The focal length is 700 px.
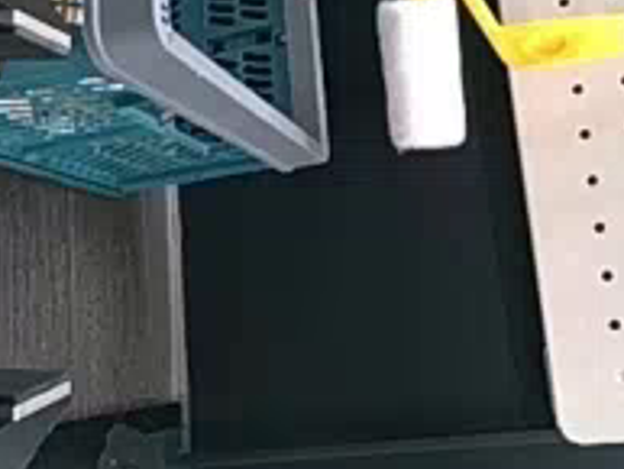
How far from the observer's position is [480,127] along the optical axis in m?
0.457

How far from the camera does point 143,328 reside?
494mm

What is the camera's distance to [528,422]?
433 millimetres

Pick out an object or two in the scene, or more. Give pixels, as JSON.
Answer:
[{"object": "basket", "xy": [182, 21]}]

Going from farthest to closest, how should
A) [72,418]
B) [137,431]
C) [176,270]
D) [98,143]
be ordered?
[176,270], [137,431], [72,418], [98,143]

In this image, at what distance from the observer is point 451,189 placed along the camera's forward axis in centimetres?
46.2

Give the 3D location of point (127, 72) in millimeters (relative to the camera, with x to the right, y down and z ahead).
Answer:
(-69, -61, 269)

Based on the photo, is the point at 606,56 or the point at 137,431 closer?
the point at 606,56

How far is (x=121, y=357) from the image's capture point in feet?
1.531

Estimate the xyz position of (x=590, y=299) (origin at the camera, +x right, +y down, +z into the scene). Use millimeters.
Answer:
(167, 39, 411)

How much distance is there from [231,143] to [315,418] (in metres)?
0.201

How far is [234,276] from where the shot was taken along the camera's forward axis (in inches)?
20.29

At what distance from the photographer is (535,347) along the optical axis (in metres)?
0.433

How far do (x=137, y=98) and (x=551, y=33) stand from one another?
0.242 meters

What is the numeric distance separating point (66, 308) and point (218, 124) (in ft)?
0.531

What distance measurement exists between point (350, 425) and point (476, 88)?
9.47 inches

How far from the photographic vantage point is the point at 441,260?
0.461 m

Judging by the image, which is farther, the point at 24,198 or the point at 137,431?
the point at 137,431
